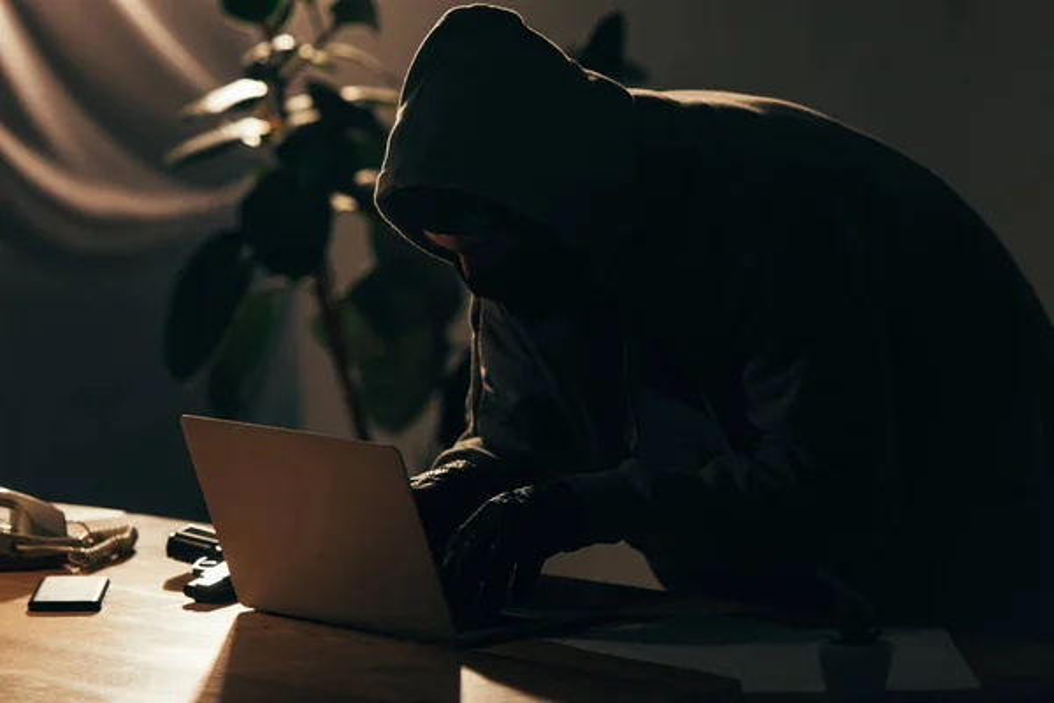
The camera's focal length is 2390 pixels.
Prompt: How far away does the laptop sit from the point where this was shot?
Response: 2.21 m

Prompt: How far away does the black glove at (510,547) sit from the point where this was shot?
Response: 2.28 m

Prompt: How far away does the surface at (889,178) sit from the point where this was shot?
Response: 2.49 m

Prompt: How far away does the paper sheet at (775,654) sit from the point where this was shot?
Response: 2.17 m

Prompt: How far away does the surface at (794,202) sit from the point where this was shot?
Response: 2.36 m

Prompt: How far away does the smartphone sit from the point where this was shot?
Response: 2.38 m

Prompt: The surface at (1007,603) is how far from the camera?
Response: 2.50 m

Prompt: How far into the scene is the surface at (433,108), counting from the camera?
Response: 2.42 m

